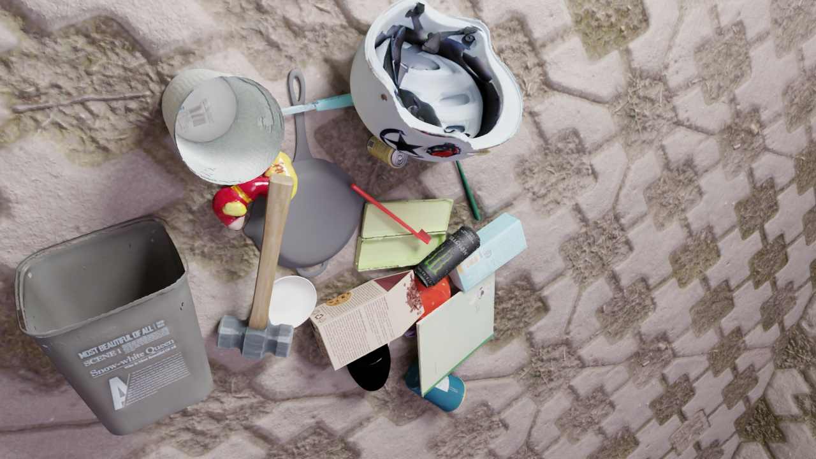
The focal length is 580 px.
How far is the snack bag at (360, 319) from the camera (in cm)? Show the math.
Endpoints: (317, 342), (419, 293)
True size ≈ 20.6 cm
Apparent size = sqrt((419 - 317)^2 + (342 - 293)^2) = 113 px
Depth = focal length * true size / apparent size = 580 * 20.6 / 113 = 105.7 cm
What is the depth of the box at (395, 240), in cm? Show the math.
Endpoints: (358, 237), (446, 237)
True size ≈ 16.3 cm
Apparent size = 446 - 358 = 88 px
Depth = focal length * true size / apparent size = 580 * 16.3 / 88 = 107.4 cm
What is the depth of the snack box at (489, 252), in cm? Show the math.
Endpoints: (450, 277), (521, 224)
True size ≈ 18.0 cm
Apparent size = sqrt((521 - 450)^2 + (277 - 224)^2) = 89 px
Depth = focal length * true size / apparent size = 580 * 18.0 / 89 = 117.3 cm
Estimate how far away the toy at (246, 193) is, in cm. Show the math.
Endpoints: (217, 217), (294, 170)
True size ≈ 13.4 cm
Apparent size = sqrt((294 - 217)^2 + (217 - 170)^2) = 90 px
Depth = focal length * true size / apparent size = 580 * 13.4 / 90 = 86.4 cm
